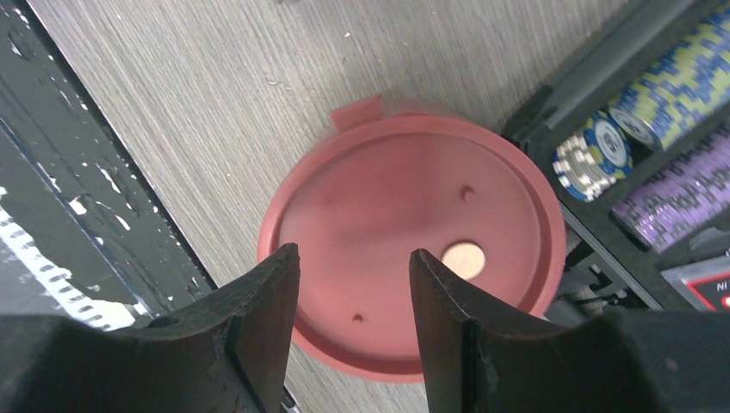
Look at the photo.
distance camera the spot at pixel column 287, row 328
Give it in m. Return JSON. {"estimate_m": 0.124}
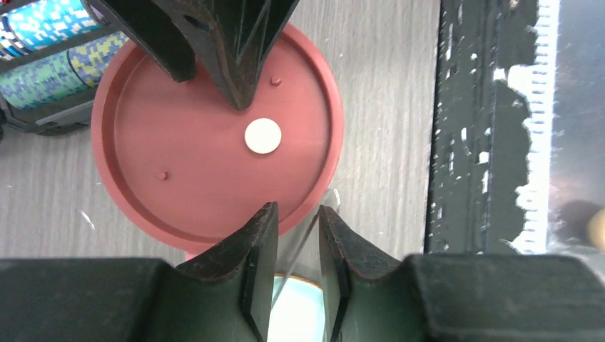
distance camera the spot at pixel column 167, row 40
Give it in m. Return JSON. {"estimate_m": 0.156}
